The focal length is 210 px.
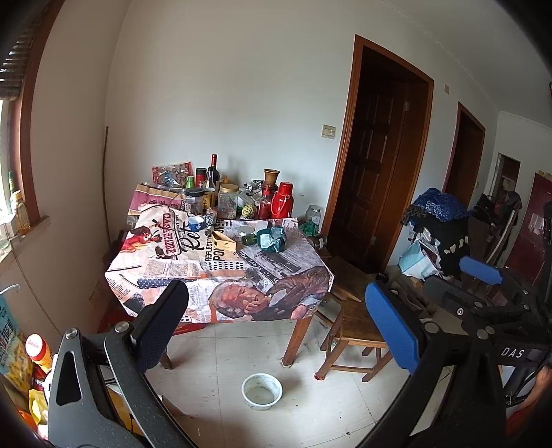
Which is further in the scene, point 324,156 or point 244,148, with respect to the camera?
point 324,156

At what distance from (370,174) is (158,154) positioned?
1.93 metres

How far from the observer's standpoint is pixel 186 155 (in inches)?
44.09

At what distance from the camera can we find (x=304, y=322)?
2.719ft

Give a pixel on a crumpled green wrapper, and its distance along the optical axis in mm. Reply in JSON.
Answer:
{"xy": [273, 238], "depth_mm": 801}

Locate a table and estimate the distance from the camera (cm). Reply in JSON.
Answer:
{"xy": [193, 272], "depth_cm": 62.1}

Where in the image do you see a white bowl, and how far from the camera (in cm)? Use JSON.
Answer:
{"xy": [262, 391], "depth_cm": 84.5}

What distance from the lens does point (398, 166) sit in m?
1.69

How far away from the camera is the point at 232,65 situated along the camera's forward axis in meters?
0.95

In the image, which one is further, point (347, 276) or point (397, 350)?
point (347, 276)

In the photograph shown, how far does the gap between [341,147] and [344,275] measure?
821 millimetres

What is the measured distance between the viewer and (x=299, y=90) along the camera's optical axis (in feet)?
3.59

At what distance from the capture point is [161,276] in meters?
0.57

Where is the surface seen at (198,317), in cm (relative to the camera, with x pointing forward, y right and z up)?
(65.1, -27.4, -33.6)

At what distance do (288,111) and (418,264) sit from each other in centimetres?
142.3

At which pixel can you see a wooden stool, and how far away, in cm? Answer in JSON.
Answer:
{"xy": [355, 331], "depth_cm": 80.5}

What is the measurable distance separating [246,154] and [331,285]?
2.904ft

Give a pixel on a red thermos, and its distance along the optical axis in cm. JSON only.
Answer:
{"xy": [282, 205], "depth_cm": 100.2}

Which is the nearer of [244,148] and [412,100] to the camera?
[244,148]

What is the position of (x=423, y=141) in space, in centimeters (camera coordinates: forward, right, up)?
(140.0, 126.6, 69.5)

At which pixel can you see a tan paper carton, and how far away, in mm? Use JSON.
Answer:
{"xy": [224, 243], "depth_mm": 782}

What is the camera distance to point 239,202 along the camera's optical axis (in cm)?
109.4

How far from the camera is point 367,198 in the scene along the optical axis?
2.08 meters
